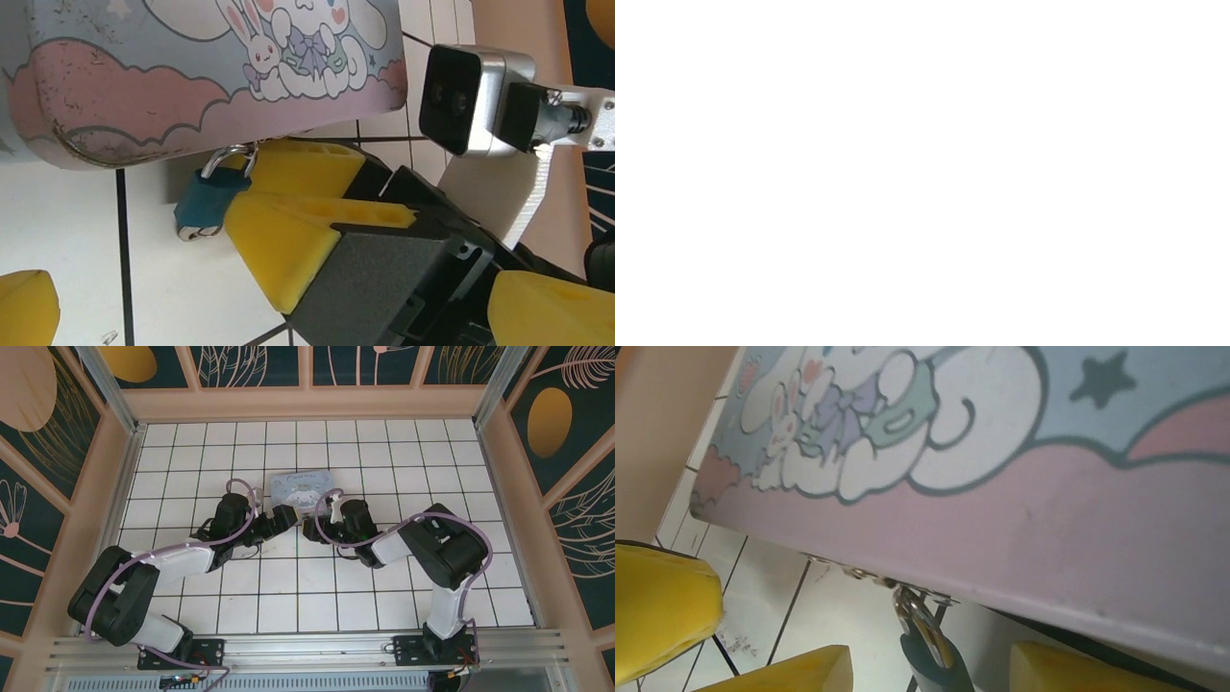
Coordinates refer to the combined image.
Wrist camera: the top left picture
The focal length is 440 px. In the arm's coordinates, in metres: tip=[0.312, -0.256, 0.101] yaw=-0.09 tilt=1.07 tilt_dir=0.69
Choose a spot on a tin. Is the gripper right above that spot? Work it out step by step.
Tin: pixel (136, 7)
Spot straight below the gripper: (60, 265)
Gap right in the picture: about -0.028 m (measured parallel to the ground, though from here the point appears right of the landing spot)
Gap up in the picture: about 0.059 m
Picture right, in the arm's axes = (cos(yaw), sin(yaw)) = (cos(-0.09), sin(-0.09)) = (0.996, -0.090)
Picture up, in the arm's axes = (-sin(yaw), cos(yaw)) = (0.090, 0.996)
Move = gap right * picture right + gap up * picture up = -0.028 * (0.996, -0.090) + 0.059 * (0.090, 0.996) = (-0.023, 0.061) m
Target = tip + move = (0.312, -0.256) + (-0.023, 0.061) = (0.289, -0.195) m
Distance to move = sqrt((-0.023)^2 + 0.061^2) = 0.065 m
Lined up (within 0.02 m)? 0.065 >= 0.02, so no
